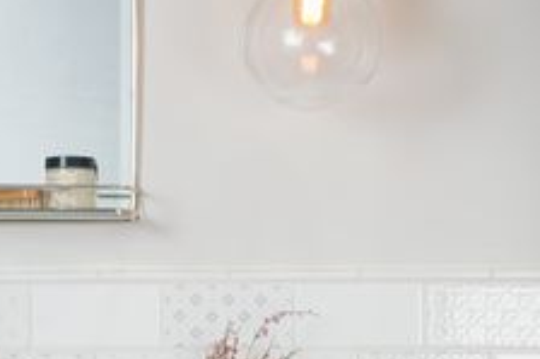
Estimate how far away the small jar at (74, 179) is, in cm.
298.4
